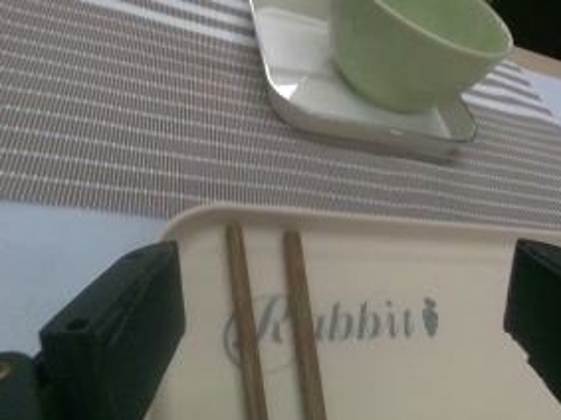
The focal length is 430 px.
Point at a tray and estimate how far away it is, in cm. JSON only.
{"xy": [445, 409], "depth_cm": 17.4}
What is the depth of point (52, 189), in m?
0.172
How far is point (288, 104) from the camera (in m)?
0.238
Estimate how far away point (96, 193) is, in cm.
17.7
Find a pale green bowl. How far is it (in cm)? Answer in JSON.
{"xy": [419, 48], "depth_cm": 23.2}
